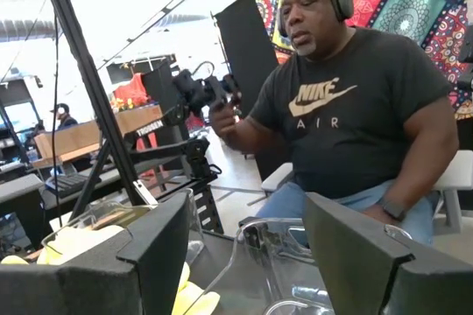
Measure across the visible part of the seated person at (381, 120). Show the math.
Actual size ≈ 48.4 cm
Edge pixels: (256, 100), (456, 133)
Size in the image = √((456 − 256)² + (133 − 100)²) = 203 px
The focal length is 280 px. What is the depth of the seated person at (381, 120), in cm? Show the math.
Distance = focal length × actual size / size in the image = 280 × 48.4 / 203 = 66.8 cm
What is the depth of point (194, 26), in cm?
394.3
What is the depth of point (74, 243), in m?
0.393
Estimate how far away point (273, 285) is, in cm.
36.6
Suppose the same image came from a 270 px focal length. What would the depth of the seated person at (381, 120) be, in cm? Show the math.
Distance = focal length × actual size / size in the image = 270 × 48.4 / 203 = 64.4 cm
